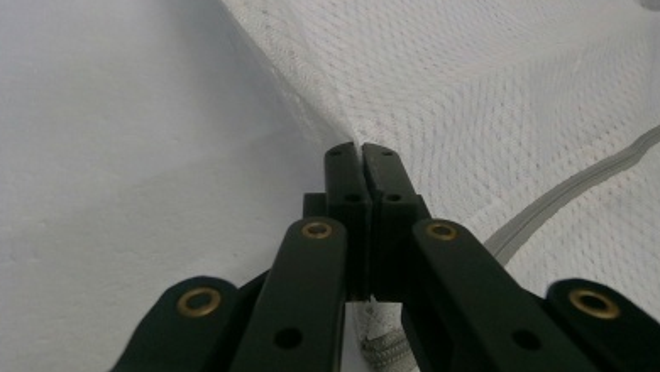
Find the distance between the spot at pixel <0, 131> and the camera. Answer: 12 centimetres
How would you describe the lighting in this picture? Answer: Soft and slightly dim
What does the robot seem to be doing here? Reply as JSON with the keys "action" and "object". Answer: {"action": "gripping", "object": "white mesh fabric"}
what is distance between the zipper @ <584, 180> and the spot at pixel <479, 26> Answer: 11 centimetres
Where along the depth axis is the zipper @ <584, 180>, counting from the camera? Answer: 20 centimetres
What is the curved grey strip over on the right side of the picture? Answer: It looks like a grey zipper on the white material.
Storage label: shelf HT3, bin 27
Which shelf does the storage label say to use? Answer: The label says to use shelf HT3.
